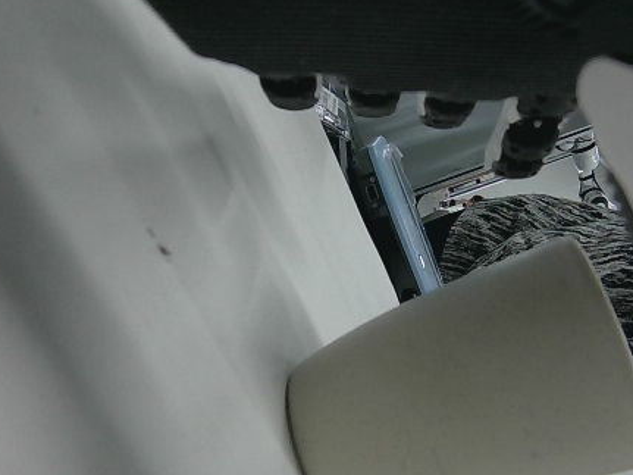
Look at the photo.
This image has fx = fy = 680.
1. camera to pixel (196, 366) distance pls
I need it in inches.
It's 6.9 in away.
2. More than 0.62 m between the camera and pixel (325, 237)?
no
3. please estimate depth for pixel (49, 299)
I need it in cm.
Roughly 12.9 cm from the viewpoint.
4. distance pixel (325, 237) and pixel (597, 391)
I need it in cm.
Looks like 20.6 cm.
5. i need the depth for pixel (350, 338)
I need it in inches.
That's 9.1 in.
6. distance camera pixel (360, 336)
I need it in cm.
Roughly 22.8 cm from the viewpoint.
